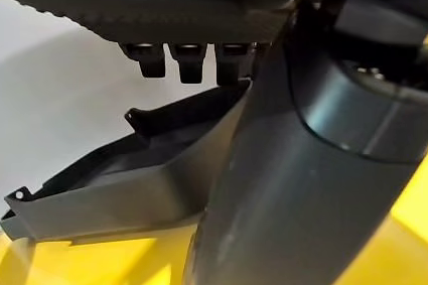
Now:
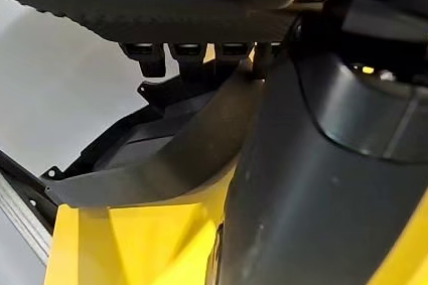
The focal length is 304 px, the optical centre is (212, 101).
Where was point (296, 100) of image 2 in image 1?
on the gripper
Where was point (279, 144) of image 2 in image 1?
on the gripper
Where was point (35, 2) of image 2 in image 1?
on the gripper
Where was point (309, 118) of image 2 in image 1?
on the gripper
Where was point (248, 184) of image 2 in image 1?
on the gripper
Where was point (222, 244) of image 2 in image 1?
on the gripper
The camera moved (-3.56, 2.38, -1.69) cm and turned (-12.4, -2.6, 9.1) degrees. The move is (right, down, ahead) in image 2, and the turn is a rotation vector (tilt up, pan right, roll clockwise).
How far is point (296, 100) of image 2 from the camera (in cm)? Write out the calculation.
In image 1: it moves with the camera, so can't triangulate
Depth ≈ 6.1 cm
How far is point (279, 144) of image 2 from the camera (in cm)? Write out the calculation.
In image 1: it moves with the camera, so can't triangulate
Depth ≈ 6.4 cm
